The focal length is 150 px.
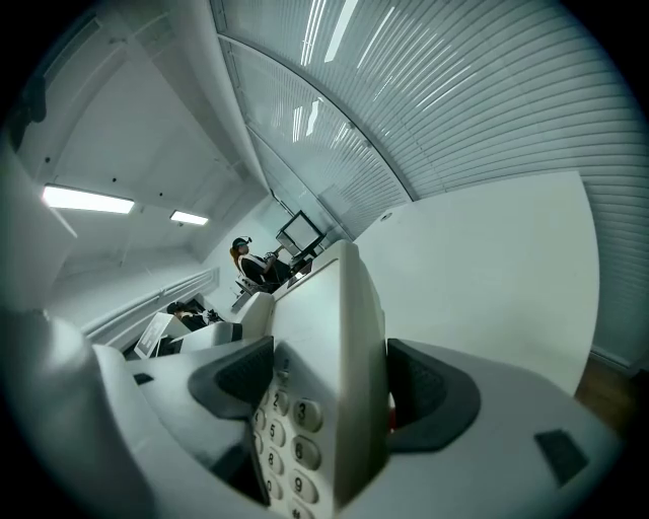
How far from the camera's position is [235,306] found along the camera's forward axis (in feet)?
13.20

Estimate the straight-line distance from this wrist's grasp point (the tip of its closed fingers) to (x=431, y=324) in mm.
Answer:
189

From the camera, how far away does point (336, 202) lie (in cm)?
133.9

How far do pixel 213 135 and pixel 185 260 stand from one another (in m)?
3.33

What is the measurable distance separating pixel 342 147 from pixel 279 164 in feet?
4.28

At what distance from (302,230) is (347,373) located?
6.660 ft

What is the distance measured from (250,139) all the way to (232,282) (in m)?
3.99

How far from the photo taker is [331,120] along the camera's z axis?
0.60 metres

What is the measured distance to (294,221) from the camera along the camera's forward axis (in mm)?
1972

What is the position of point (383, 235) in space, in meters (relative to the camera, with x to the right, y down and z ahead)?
(0.225, -0.098, 0.581)

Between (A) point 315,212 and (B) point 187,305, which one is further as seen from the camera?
(B) point 187,305

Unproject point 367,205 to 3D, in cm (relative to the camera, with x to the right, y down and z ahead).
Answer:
(27.3, -37.1, 98.0)

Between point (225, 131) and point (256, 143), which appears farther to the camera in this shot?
point (225, 131)

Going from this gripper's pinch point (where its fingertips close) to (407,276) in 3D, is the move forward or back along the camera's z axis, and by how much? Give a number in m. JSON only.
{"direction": "forward", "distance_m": 0.211}

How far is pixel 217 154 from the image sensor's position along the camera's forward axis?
242.4 cm

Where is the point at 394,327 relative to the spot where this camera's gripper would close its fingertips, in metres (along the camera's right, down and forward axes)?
(0.123, 0.063, 0.131)

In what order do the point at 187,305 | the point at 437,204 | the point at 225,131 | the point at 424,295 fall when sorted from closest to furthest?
the point at 424,295 → the point at 437,204 → the point at 225,131 → the point at 187,305

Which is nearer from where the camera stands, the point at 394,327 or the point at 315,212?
the point at 394,327

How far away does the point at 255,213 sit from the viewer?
425.2 cm

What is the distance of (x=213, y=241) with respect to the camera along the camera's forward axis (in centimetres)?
406.1

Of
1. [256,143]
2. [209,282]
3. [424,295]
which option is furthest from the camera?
[209,282]

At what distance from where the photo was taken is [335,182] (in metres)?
1.08

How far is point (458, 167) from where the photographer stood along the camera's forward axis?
35.9 cm

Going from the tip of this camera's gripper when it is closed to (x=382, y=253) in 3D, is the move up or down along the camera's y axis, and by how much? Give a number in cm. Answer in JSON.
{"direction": "up", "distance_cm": 7.4}

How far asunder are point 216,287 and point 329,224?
162.84 inches

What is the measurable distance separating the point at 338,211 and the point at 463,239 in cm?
129.4

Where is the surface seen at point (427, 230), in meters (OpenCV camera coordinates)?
(0.286, -0.085, 0.388)
